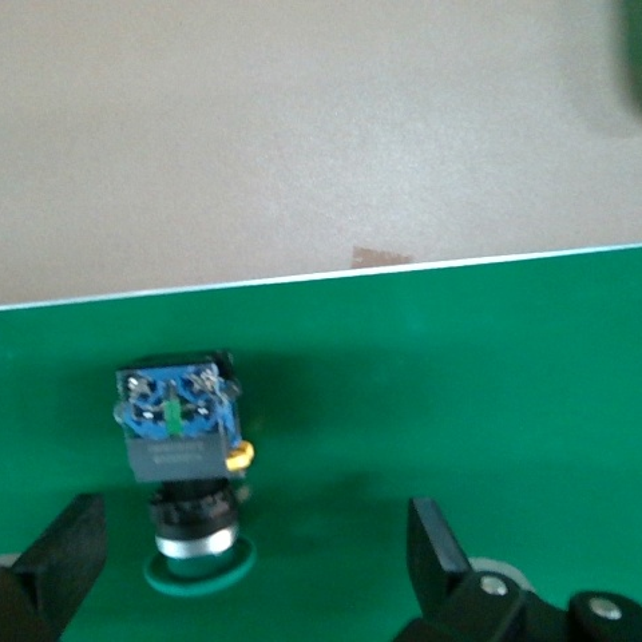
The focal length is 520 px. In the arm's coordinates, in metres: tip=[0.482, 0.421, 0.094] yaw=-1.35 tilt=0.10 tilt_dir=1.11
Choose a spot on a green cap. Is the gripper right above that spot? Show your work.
Green cap: pixel (201, 578)
Where the gripper would land: (271, 478)
Offset right in the image ≈ -0.027 m
Offset up in the image ≈ -0.038 m
Image right, in the arm's axes = (cos(yaw), sin(yaw)) = (cos(-1.35), sin(-1.35)) = (0.219, -0.976)
Image up, in the arm's axes = (-sin(yaw), cos(yaw)) = (0.976, 0.219)
Move = offset right × image right + offset up × image up = -0.027 × (0.219, -0.976) + (-0.038) × (0.976, 0.219) = (-0.043, 0.018) m
Goal = tip + move = (0.482, 0.421) + (-0.043, 0.018) = (0.439, 0.439) m
Length of the move = √((-0.043)² + 0.018²) = 0.047 m
Lined up (within 0.02 m)? 0.047 ≥ 0.02, so no
